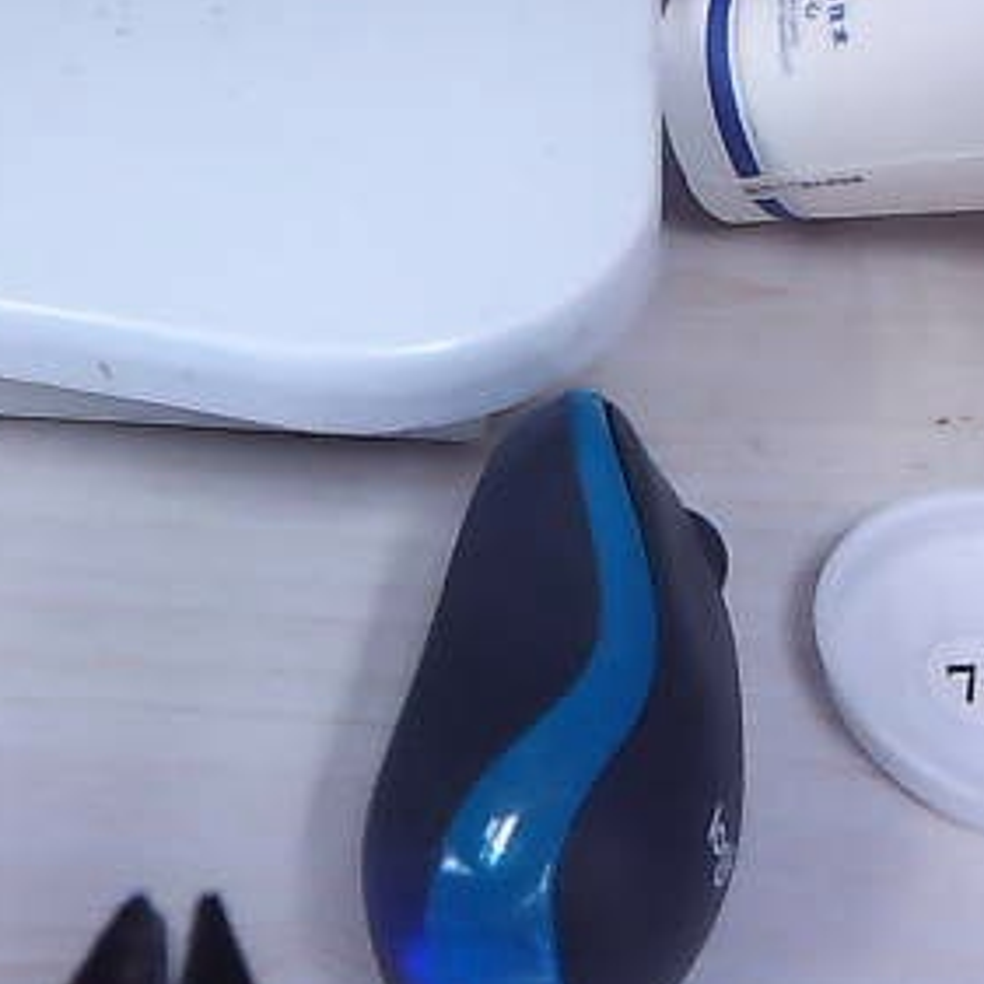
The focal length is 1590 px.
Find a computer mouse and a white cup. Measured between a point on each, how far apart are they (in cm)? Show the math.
Computer mouse: pixel (558, 793), depth ≈ 19.2 cm
White cup: pixel (947, 50), depth ≈ 29.0 cm
Offset in the image plane ≈ 13.5 cm
Depth offset = 29.0 − 19.2 = 9.8 cm
Distance = √(offset in the image plane² + depth offset²) = √(13.5² + 9.8²) = 16.7 cm
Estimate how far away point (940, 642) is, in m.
0.26
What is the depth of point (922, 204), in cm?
31.4
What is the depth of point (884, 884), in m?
0.23
